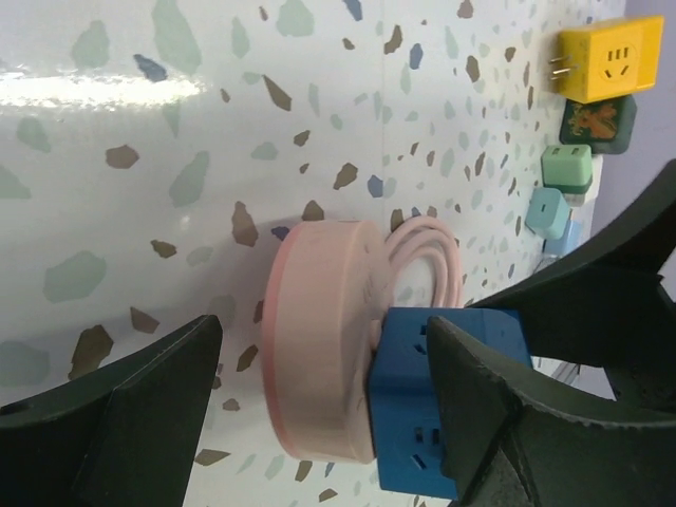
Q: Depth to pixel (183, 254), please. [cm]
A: 16.0 cm.
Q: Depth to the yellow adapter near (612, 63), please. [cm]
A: 35.0 cm.
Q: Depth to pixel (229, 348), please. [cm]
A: 18.4 cm.
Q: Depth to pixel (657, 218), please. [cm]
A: 15.5 cm.
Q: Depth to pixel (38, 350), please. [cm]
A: 13.1 cm.
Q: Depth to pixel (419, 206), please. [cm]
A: 27.4 cm.
